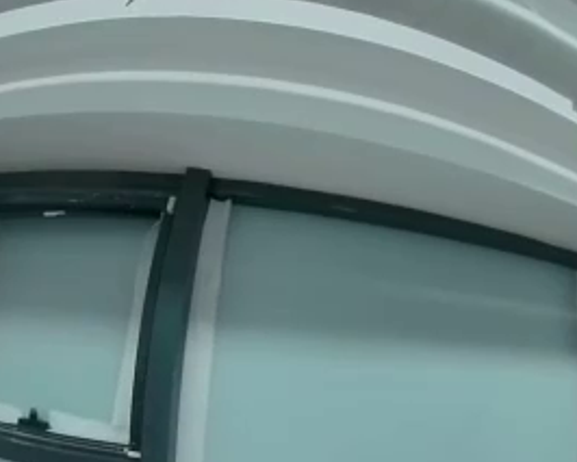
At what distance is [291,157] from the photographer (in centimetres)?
97.1

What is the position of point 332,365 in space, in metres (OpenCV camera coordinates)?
(0.127, 0.403, 0.924)

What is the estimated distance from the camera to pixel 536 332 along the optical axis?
0.999 meters

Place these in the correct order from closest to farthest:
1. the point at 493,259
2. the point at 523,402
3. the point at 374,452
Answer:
the point at 374,452
the point at 523,402
the point at 493,259

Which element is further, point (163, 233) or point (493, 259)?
point (493, 259)

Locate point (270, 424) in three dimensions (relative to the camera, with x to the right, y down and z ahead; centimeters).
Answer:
(-7.3, 55.0, 84.6)

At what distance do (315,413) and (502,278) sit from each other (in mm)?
871

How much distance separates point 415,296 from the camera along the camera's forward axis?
1.033m

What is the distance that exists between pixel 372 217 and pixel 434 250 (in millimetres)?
263

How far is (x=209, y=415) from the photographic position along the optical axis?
851 mm

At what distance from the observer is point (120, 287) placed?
0.994 metres

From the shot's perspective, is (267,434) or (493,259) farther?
(493,259)

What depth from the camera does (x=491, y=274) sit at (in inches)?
42.92

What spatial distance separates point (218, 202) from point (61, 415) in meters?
0.826

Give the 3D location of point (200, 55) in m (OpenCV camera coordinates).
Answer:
(-0.248, -0.488, 0.921)

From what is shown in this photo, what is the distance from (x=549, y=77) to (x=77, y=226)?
1.481 m

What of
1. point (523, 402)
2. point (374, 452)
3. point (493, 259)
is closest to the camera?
point (374, 452)

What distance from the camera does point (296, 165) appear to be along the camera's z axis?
100.7 cm

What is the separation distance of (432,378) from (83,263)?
1.199m

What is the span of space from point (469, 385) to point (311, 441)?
0.579 metres

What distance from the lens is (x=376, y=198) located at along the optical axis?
3.611ft

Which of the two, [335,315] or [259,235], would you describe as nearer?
[335,315]

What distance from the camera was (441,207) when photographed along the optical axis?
107.6cm
